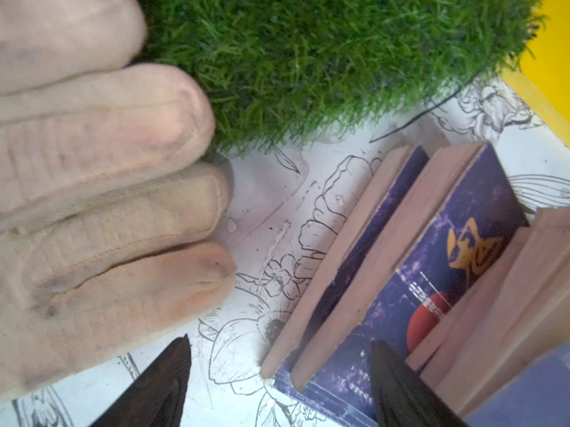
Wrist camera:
Input: The spot at pixel (555,74) — depth? Reply in plain English.
Output: The image puts the spot at pixel (555,74) at a depth of 19.9 cm.
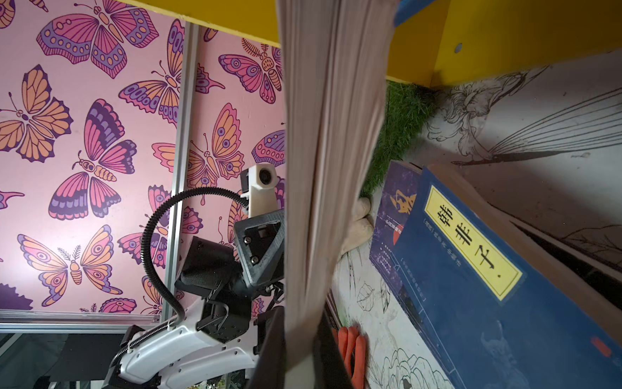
Input: The spot at pixel (146,109) — depth? Reply in plain English.
Output: The image puts the spot at pixel (146,109) at a depth of 57.5 cm.
